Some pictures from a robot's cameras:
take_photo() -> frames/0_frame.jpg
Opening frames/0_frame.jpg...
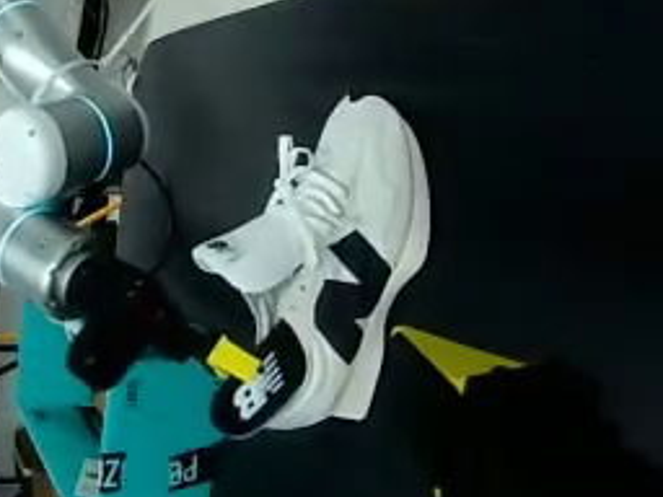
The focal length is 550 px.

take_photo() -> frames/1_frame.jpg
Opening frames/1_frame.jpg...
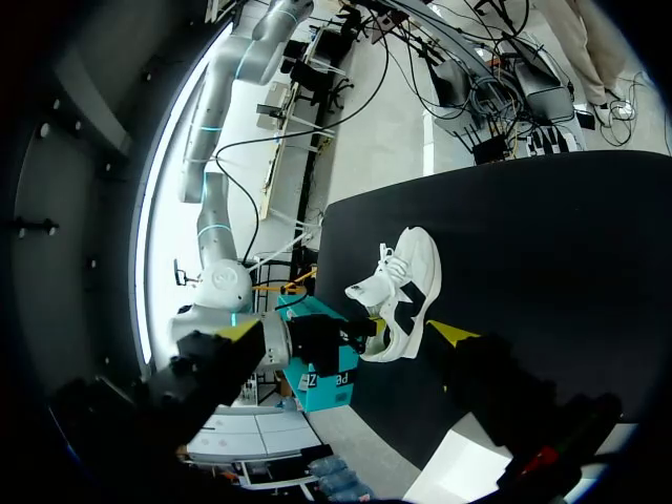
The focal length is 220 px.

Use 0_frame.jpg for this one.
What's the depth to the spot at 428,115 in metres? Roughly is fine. About 0.45m.
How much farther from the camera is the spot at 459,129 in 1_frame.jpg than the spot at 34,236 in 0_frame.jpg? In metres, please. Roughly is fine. 0.45m.
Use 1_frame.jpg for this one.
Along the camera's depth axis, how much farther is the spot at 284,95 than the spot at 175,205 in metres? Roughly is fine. About 0.68m.
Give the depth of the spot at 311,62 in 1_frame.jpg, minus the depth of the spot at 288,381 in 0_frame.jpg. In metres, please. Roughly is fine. 2.54m.
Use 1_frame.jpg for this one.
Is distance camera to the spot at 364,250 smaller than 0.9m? Yep.
